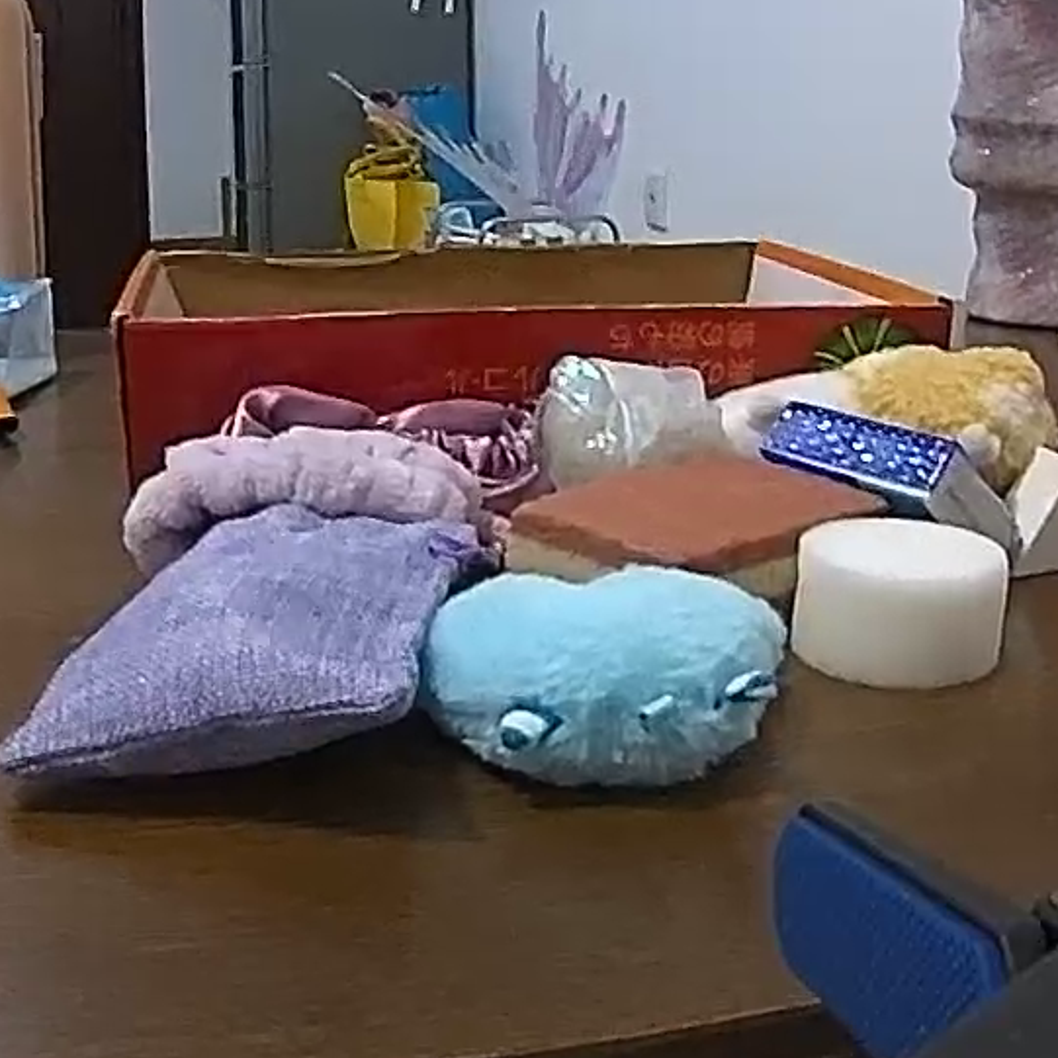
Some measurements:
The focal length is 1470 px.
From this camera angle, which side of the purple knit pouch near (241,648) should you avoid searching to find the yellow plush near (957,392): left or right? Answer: left
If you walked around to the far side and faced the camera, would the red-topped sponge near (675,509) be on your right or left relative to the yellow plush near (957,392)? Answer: right
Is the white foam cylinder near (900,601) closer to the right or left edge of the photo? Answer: right
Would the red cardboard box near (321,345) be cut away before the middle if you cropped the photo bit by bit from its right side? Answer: no
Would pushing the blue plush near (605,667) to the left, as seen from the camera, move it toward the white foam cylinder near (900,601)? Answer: no
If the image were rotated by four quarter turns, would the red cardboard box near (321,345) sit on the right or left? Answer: left
